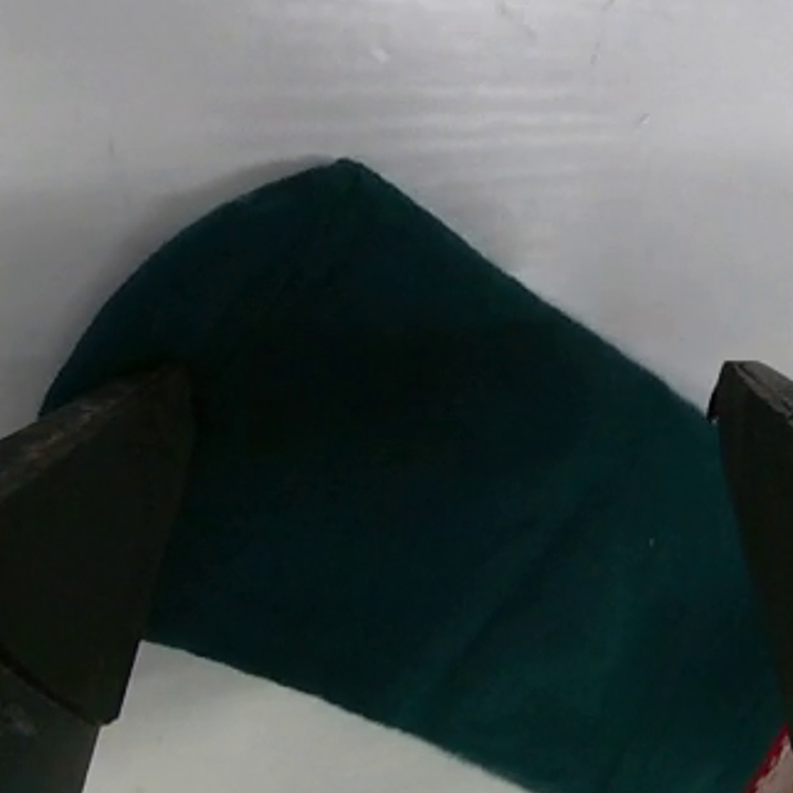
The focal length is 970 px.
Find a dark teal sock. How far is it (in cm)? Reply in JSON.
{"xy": [458, 527], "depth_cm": 17.2}
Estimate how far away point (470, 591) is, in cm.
17.5
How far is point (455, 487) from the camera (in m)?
0.169
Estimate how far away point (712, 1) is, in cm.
17.7
